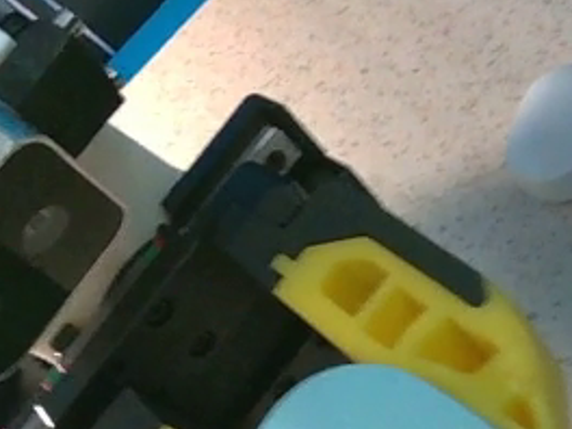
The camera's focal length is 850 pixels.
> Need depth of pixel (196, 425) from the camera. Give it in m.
0.189
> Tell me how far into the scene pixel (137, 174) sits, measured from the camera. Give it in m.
0.184
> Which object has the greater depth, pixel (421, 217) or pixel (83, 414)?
pixel (421, 217)
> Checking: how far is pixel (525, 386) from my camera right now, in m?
0.141
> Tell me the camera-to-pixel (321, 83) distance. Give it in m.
0.513
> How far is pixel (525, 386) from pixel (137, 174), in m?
0.091
